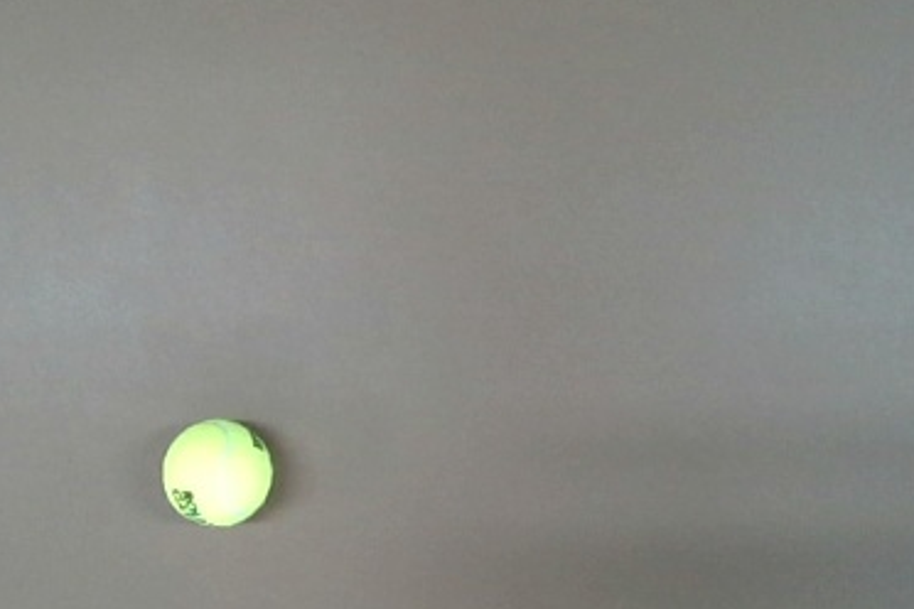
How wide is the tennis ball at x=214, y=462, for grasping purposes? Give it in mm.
roughly 67 mm
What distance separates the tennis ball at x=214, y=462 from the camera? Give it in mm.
Maybe 585 mm.
